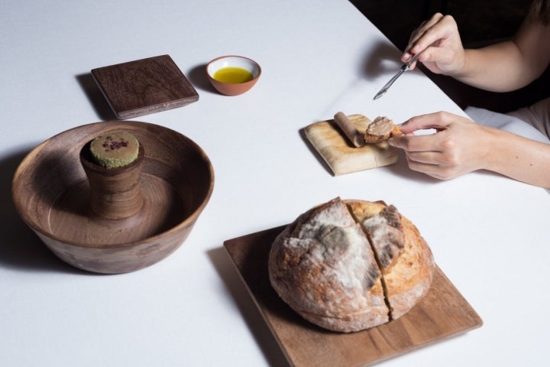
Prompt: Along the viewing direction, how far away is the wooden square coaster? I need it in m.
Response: It's roughly 1.234 m from the lens.

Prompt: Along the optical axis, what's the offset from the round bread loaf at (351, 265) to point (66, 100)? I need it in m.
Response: My estimate is 0.313 m.

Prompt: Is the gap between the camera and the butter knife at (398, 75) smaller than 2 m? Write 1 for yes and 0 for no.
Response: 1

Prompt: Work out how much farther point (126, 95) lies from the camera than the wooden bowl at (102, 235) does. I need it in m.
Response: Looks like 0.198 m.

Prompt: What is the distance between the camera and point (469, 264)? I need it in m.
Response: Around 1.043 m.

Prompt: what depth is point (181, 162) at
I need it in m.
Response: It's 1.070 m away.

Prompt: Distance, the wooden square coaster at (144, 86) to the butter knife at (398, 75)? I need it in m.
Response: About 0.367 m apart.

